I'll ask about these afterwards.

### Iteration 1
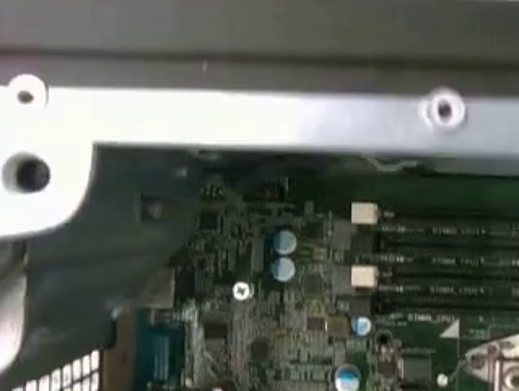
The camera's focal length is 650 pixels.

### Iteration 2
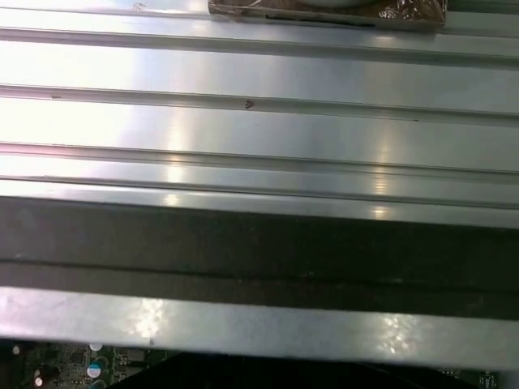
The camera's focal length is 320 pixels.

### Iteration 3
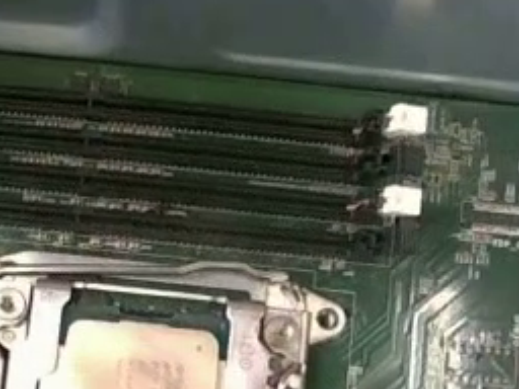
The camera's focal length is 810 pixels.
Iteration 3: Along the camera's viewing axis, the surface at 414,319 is 216 mm out.
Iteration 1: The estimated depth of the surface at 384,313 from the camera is 218 mm.
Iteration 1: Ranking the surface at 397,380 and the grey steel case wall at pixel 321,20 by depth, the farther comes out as the surface at 397,380.
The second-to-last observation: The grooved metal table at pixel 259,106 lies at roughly 221 mm from the camera.
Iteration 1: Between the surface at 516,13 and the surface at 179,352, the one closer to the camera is the surface at 516,13.
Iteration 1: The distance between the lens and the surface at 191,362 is 228 mm.
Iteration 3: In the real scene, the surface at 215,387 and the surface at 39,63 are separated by 98 mm, point to point.
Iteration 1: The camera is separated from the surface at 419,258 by 216 mm.
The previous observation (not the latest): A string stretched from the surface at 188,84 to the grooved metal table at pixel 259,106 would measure 52 mm.
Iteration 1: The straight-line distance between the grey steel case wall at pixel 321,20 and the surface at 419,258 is 154 mm.
